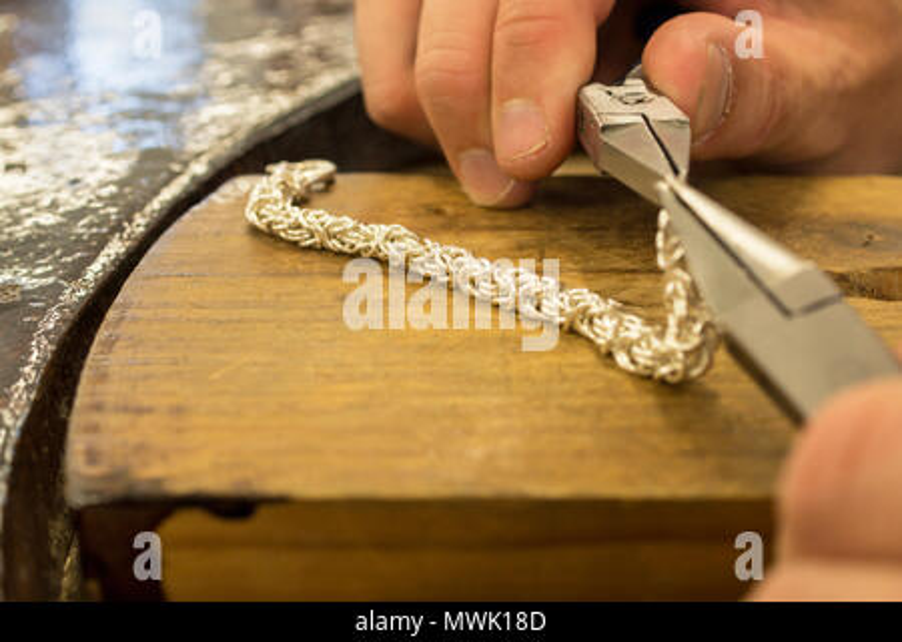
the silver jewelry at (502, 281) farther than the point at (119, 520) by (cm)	4.6
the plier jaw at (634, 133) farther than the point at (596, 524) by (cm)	4.9
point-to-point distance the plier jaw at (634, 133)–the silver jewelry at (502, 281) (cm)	4.2
